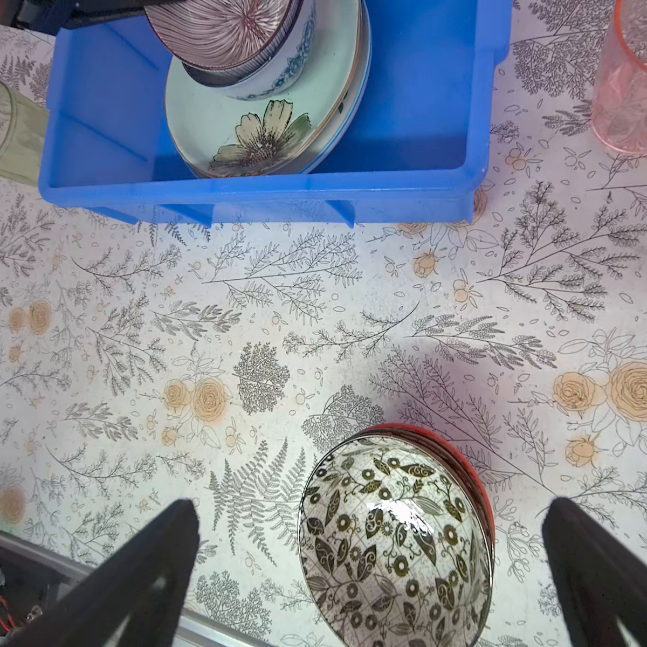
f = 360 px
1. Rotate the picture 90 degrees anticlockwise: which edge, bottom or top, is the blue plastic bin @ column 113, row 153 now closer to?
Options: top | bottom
bottom
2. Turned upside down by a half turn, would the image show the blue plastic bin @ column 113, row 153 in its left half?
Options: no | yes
no
